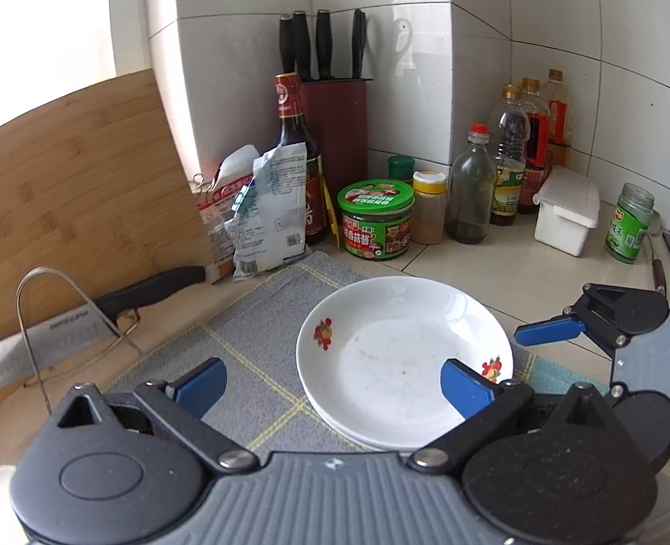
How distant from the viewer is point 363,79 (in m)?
0.430

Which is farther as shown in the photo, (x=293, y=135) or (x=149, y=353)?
(x=293, y=135)

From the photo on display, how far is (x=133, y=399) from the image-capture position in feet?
0.281

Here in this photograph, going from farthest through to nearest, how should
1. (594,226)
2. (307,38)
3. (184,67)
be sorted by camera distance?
1. (307,38)
2. (594,226)
3. (184,67)

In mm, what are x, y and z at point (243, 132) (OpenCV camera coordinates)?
(-139, -213, 459)

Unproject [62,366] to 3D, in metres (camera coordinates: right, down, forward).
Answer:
(-0.298, 0.099, 0.258)

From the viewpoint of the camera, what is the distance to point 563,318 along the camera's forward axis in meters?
0.194

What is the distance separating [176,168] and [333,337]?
0.842 feet

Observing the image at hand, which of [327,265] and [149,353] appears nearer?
[149,353]

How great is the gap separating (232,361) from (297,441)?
0.114m

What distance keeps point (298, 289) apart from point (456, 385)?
0.302 meters

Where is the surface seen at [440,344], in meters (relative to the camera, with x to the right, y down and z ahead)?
(0.100, 0.067, 0.298)

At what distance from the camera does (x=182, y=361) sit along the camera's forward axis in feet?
1.038

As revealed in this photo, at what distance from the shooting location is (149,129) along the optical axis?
30.5cm

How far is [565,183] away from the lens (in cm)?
49.2

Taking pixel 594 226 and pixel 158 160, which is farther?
pixel 594 226

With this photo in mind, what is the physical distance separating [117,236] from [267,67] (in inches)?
13.59

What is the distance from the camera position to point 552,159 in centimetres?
58.1

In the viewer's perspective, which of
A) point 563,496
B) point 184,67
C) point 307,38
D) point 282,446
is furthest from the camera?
point 307,38

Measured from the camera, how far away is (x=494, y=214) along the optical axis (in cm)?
51.4

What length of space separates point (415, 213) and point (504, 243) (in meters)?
0.158

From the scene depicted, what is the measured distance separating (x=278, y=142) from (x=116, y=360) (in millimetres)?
344

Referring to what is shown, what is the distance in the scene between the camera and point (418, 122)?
0.456 m
